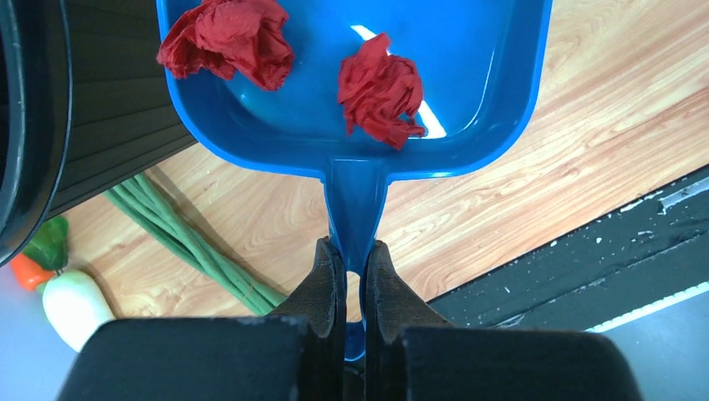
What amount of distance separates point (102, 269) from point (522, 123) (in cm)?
53.3

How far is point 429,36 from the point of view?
0.12m

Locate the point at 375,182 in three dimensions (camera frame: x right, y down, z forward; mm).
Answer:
(5, -7, 123)

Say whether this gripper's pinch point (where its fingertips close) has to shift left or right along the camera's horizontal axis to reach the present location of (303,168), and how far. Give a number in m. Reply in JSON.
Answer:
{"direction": "left", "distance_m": 0.017}

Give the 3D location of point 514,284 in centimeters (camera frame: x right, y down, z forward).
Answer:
(17.0, 8.9, 40.0)

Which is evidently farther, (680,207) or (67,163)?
(680,207)

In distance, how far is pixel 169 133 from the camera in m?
0.21

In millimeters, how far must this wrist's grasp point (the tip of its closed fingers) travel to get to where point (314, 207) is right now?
255

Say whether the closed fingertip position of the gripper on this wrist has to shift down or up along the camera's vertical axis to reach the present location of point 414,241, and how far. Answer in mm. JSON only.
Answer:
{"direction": "down", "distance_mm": 23}

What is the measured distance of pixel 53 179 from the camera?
0.12 metres

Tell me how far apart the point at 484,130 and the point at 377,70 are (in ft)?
0.14

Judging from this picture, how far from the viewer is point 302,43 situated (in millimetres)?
121

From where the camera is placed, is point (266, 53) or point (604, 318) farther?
point (604, 318)

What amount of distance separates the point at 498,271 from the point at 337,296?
35.3 cm

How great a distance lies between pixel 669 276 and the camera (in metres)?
0.37

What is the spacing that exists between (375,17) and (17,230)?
144 millimetres

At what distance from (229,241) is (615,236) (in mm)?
422

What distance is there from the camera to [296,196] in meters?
0.40

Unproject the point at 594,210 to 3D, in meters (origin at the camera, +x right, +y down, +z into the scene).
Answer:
(0.237, 0.006, 0.363)

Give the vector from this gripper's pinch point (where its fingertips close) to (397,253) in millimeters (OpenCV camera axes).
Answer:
(42, 38, 257)

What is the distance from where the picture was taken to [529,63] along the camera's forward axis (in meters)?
0.11

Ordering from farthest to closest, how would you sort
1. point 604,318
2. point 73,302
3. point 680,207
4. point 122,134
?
1. point 73,302
2. point 604,318
3. point 680,207
4. point 122,134

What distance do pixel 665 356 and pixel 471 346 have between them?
0.53 meters

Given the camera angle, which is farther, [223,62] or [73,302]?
[73,302]

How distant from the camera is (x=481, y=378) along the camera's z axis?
31mm

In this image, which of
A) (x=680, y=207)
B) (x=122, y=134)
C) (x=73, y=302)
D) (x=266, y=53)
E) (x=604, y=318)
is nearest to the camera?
(x=266, y=53)

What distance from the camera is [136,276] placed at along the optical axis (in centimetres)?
46.2
